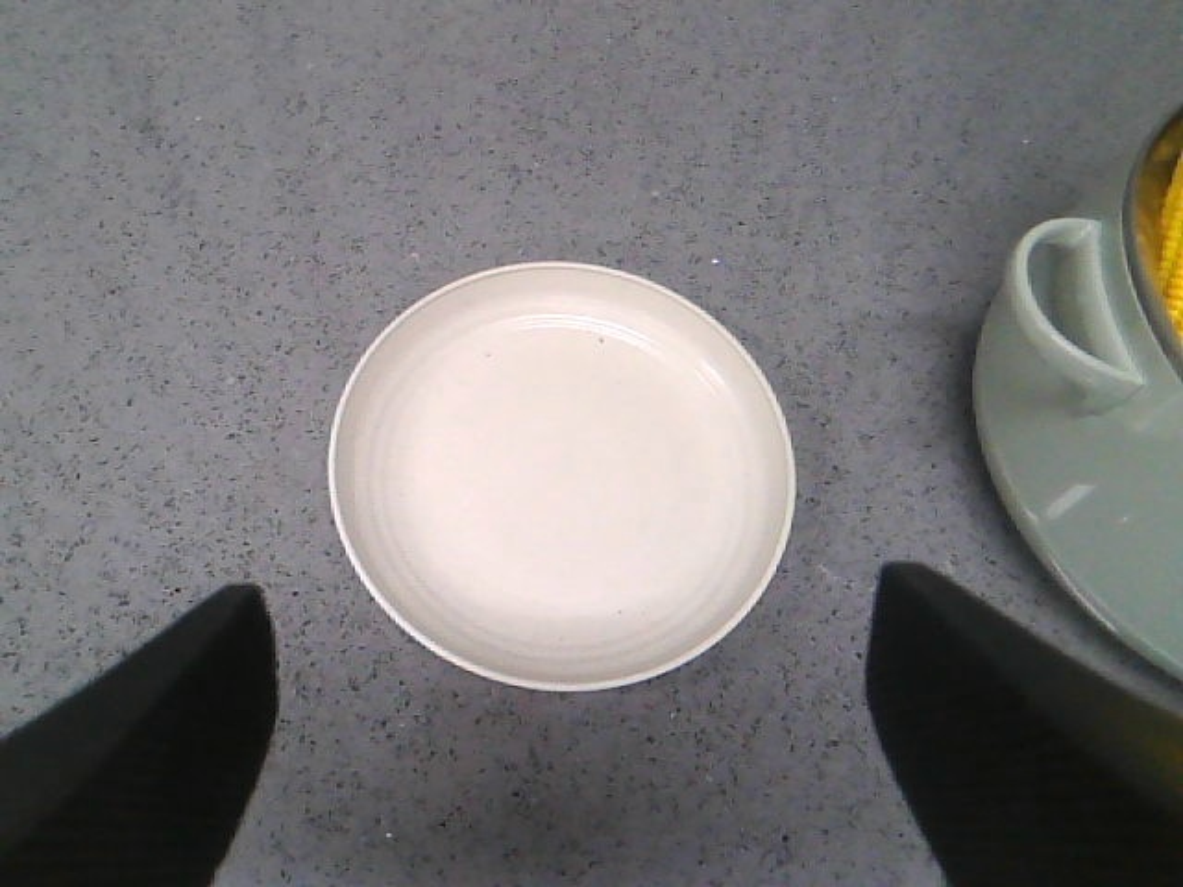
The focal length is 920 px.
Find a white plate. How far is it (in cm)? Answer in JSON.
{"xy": [561, 451], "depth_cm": 40.6}
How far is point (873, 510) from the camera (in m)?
0.413
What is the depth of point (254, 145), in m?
0.485
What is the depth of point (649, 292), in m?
0.429
